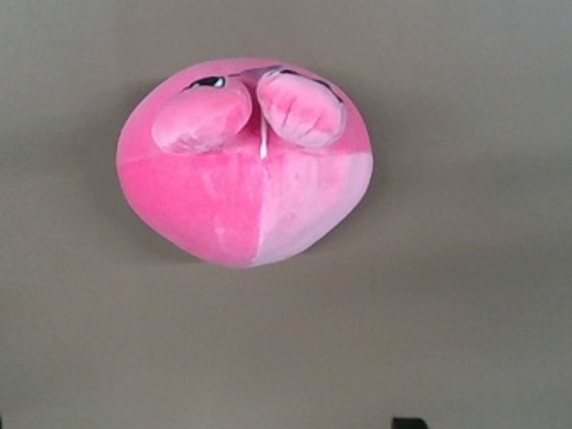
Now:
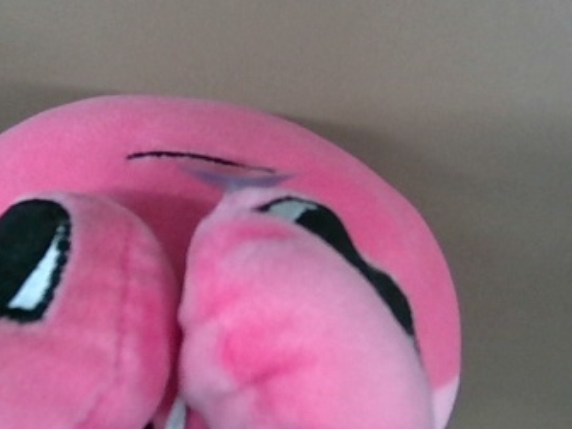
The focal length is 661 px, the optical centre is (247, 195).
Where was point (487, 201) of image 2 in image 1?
[375, 85]
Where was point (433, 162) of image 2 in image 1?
[345, 72]
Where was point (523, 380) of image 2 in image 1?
[418, 173]
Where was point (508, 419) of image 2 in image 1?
[416, 196]
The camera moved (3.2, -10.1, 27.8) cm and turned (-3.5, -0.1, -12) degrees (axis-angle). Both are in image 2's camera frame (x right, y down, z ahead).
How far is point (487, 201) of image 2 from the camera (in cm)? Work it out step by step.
Match in image 1: (375, 85)
Lens distortion: small
Without the rotation = (375, 85) rotated by (3.5, 0.1, 12) degrees = (402, 73)
Shift in y = 73 − 201 = -128 px
Pixels from centre = 73 − 195 = -122 px
Depth = (focal length × move down − pixels from centre × move ahead) / shift = (661 × (-10.1) − (-122) × 27.8) / (-128) = (-6676.1 − (-3391.6)) / (-128) = -3284.5 / (-128) = 25.7 cm
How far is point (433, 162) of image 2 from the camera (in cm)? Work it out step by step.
Match in image 1: (345, 72)
Lens distortion: small
Without the rotation = (345, 72) rotated by (3.5, 0.1, 12) degrees = (375, 54)
Shift in y = 54 − 162 = -108 px
Pixels from centre = 54 − 195 = -141 px
Depth = (focal length × move down − pixels from centre × move ahead) / shift = (661 × (-10.1) − (-141) × 27.8) / (-108) = (-6676.1 − (-3919.8)) / (-108) = -2756.3 / (-108) = 25.5 cm
